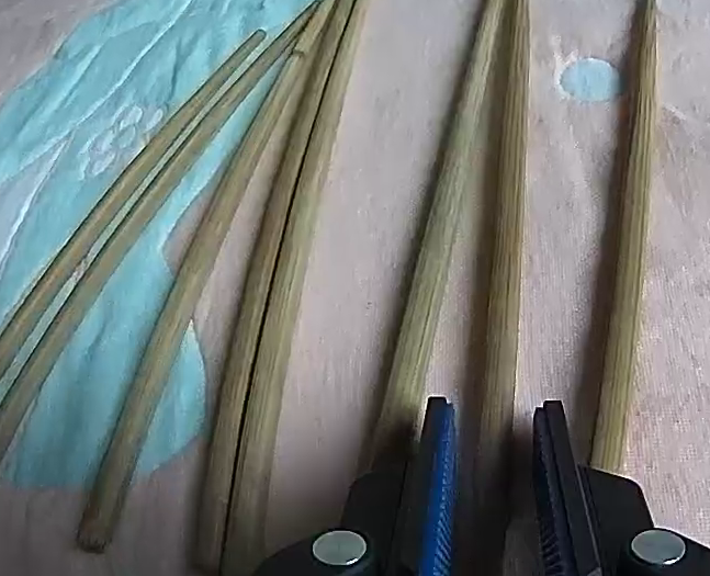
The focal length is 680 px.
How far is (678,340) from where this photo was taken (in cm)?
12.7

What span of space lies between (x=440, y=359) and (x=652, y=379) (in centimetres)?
4.5

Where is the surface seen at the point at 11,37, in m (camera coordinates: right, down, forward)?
(-0.231, -0.155, 0.379)

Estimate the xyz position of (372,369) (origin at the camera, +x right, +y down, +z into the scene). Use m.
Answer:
(0.004, 0.018, 0.149)

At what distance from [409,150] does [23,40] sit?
0.309 m

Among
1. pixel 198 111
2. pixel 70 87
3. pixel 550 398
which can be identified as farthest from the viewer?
pixel 70 87

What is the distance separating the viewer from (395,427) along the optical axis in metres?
0.138

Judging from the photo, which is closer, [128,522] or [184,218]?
[128,522]

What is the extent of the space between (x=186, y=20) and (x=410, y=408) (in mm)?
233

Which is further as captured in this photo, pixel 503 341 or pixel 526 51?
pixel 526 51

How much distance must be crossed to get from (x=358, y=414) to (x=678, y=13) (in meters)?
0.162

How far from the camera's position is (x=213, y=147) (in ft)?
0.727

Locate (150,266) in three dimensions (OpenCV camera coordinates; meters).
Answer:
(-0.061, -0.006, 0.196)

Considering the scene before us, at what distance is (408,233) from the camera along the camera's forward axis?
17.0 centimetres

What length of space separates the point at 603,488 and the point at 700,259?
69 mm

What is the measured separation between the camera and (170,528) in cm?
14.2

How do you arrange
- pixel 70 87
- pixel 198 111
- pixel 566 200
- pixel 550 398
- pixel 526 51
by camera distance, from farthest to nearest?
1. pixel 70 87
2. pixel 198 111
3. pixel 526 51
4. pixel 566 200
5. pixel 550 398

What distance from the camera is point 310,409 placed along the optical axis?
14.8 centimetres

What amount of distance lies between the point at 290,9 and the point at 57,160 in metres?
0.115

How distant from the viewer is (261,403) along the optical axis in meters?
0.151

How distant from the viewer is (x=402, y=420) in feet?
0.453

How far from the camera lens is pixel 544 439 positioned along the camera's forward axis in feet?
0.353

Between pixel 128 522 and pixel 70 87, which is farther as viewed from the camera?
pixel 70 87
